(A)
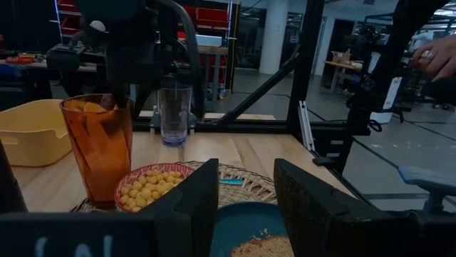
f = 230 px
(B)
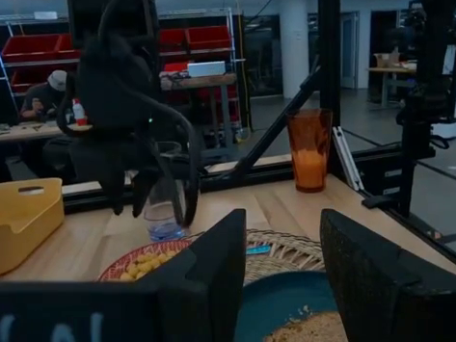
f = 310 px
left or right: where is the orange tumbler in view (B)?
right
